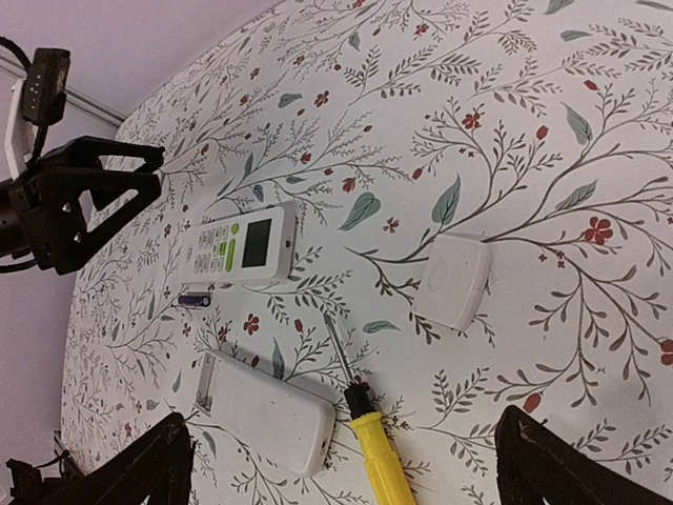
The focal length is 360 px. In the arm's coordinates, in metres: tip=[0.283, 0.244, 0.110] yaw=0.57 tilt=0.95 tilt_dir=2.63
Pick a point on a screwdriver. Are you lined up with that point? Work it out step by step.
Screwdriver: at (386, 476)
Where the gripper would land, going straight down: (449, 403)
Error right in the image ≈ -0.032 m
Error up in the image ≈ -0.039 m
Image right, in the arm's axes = (cos(yaw), sin(yaw)) = (cos(0.57), sin(0.57)) = (0.842, 0.540)
Image up, in the arm's axes = (-sin(yaw), cos(yaw)) = (-0.540, 0.842)
Move = error right × image right + error up × image up = -0.032 × (0.842, 0.540) + (-0.039) × (-0.540, 0.842) = (-0.006, -0.050) m
Goal = tip + move = (0.283, 0.244) + (-0.006, -0.050) = (0.277, 0.194) m
Distance to move = √((-0.006)² + (-0.050)²) = 0.050 m
Lined up (within 0.02 m)? 0.050 ≥ 0.02, so no
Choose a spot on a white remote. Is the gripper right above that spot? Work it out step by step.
White remote: at (242, 247)
Where the gripper would land, going straight down: (449, 403)
Error right in the image ≈ -0.147 m
Error up in the image ≈ 0.118 m
Image right, in the arm's axes = (cos(yaw), sin(yaw)) = (cos(0.57), sin(0.57)) = (0.842, 0.540)
Image up, in the arm's axes = (-sin(yaw), cos(yaw)) = (-0.540, 0.842)
Move = error right × image right + error up × image up = -0.147 × (0.842, 0.540) + 0.118 × (-0.540, 0.842) = (-0.187, 0.020) m
Goal = tip + move = (0.283, 0.244) + (-0.187, 0.020) = (0.096, 0.264) m
Distance to move = √((-0.187)² + 0.020²) = 0.188 m
Lined up (within 0.02 m)? 0.188 ≥ 0.02, so no
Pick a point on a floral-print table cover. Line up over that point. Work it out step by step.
Floral-print table cover: at (506, 123)
Where the gripper would land, going straight down: (449, 403)
Error right in the image ≈ 0.060 m
Error up in the image ≈ 0.156 m
Image right, in the arm's axes = (cos(yaw), sin(yaw)) = (cos(0.57), sin(0.57)) = (0.842, 0.540)
Image up, in the arm's axes = (-sin(yaw), cos(yaw)) = (-0.540, 0.842)
Move = error right × image right + error up × image up = 0.060 × (0.842, 0.540) + 0.156 × (-0.540, 0.842) = (-0.034, 0.164) m
Goal = tip + move = (0.283, 0.244) + (-0.034, 0.164) = (0.249, 0.408) m
Distance to move = √((-0.034)² + 0.164²) = 0.167 m
Lined up before moving (within 0.02 m)? 0.167 ≥ 0.02, so no
